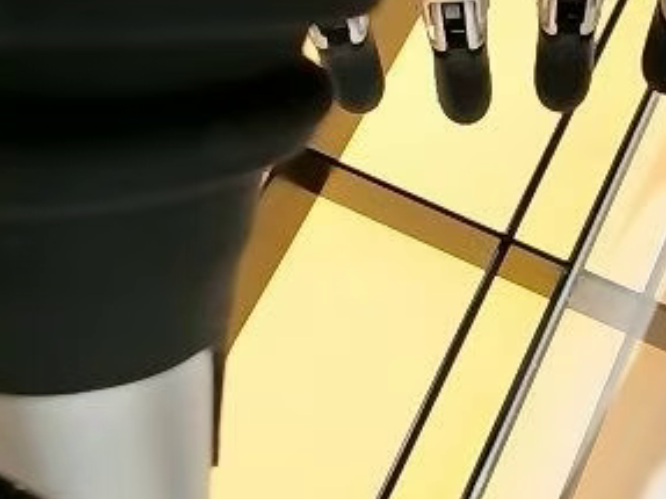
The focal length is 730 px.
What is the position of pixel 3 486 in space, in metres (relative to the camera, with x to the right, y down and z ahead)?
(-0.031, 0.023, 0.074)

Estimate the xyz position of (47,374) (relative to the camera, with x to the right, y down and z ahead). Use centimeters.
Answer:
(-2.5, 1.1, 6.8)

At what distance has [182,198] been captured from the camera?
6.2cm

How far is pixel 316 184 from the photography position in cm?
77.5

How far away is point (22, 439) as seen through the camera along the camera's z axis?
71mm

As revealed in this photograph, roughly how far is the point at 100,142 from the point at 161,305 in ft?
0.052

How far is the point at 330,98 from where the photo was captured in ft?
0.225

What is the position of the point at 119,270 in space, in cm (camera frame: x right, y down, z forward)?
(-1.8, 0.2, 6.4)

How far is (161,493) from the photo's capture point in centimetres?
7.7

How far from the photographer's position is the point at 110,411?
71 millimetres

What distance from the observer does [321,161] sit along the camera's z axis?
2.555ft

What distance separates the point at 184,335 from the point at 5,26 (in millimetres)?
29

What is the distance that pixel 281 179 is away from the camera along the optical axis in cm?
78.5

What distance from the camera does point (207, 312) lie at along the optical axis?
0.231 feet

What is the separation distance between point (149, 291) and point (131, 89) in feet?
0.056

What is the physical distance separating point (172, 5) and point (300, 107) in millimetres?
13

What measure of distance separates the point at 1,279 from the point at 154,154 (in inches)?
0.64

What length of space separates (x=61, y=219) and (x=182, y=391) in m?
0.021
